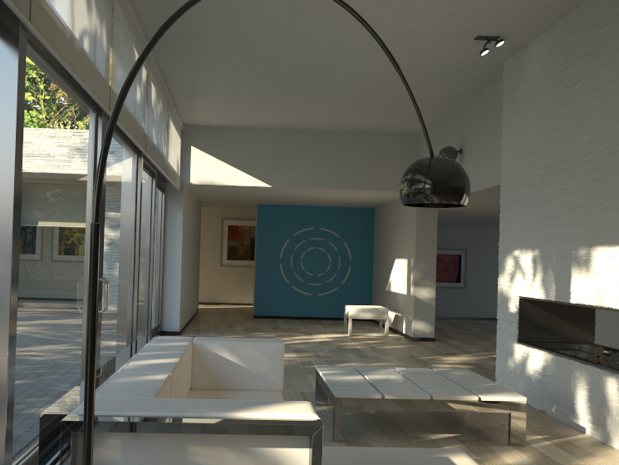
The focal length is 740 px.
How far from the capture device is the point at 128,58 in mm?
5681

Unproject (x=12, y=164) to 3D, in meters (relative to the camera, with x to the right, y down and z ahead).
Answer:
(-1.23, -0.28, 3.00)

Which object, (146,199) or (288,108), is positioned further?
(288,108)

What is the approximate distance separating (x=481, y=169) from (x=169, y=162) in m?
3.74

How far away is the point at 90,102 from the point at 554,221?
3.54m

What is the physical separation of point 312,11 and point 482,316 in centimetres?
1110

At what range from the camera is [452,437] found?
15.9 ft

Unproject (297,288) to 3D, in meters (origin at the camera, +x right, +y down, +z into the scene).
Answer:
(-0.24, 1.08, 14.21)

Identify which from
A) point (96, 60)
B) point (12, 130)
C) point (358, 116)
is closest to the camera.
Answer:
point (12, 130)

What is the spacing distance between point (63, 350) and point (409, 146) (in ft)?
25.3

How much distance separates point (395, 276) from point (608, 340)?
13.0 ft

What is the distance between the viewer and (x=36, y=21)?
317 cm

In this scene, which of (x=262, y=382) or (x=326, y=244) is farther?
(x=326, y=244)

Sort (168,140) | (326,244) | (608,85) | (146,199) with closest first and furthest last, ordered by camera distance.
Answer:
(608,85) → (146,199) → (168,140) → (326,244)

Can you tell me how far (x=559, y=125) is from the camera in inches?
226

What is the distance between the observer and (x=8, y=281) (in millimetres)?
2983

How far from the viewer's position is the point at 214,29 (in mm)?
6209

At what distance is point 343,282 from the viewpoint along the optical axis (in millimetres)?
14296

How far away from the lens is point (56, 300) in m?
3.92

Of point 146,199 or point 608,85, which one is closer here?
point 608,85

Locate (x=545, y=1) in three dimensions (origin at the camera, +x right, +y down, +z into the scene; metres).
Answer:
(1.70, -1.66, 5.42)

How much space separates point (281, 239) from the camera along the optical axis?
14216mm

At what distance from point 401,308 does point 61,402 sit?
9.64 meters
